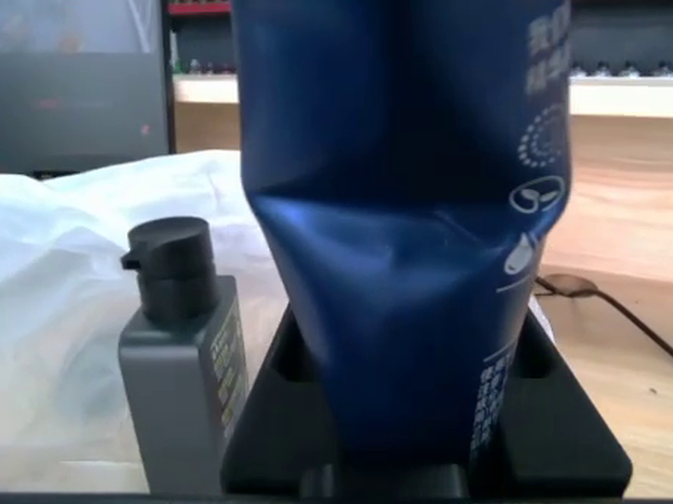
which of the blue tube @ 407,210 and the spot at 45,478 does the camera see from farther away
spot at 45,478
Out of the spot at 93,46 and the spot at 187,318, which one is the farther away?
spot at 93,46
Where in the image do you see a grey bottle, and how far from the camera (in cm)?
187,374, 18.9 centimetres
